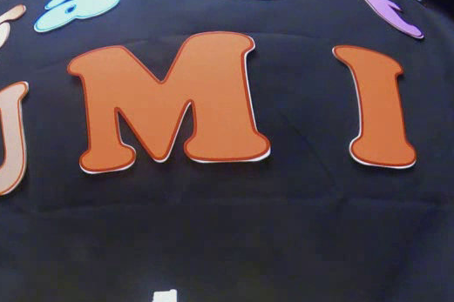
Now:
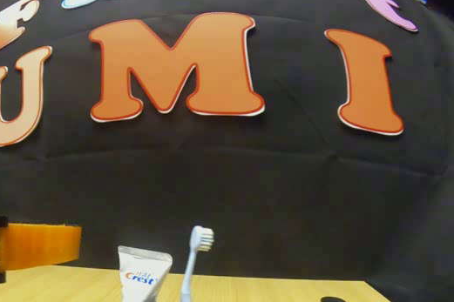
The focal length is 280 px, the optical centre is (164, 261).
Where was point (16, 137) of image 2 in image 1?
[4, 187]
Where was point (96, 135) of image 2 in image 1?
[88, 186]
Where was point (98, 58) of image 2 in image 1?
[81, 96]
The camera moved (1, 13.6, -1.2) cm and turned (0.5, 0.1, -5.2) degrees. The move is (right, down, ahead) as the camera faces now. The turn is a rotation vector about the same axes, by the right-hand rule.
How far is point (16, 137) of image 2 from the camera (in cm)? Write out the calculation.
In image 1: (4, 187)
Lens distortion: too large to triangulate
Depth ≈ 60.6 cm
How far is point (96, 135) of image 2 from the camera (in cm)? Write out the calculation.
In image 1: (88, 186)
Lens distortion: too large to triangulate
Depth ≈ 55.3 cm
